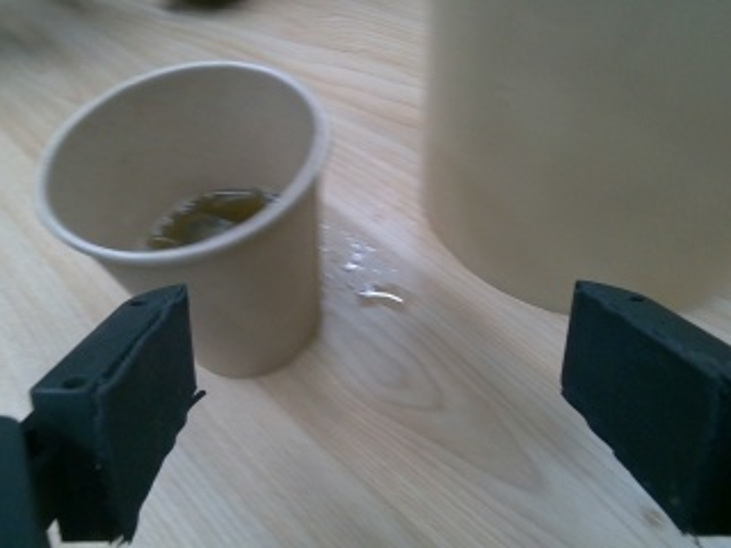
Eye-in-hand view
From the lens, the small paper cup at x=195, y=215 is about 0.167 meters away.
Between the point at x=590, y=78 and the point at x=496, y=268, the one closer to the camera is the point at x=590, y=78.
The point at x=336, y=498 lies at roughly 0.148 meters from the camera.
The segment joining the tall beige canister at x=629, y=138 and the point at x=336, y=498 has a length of 0.125 meters.
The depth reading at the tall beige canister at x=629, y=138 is 0.121 meters.
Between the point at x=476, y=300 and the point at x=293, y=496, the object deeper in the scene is the point at x=476, y=300.
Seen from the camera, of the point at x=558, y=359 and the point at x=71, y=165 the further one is the point at x=558, y=359.
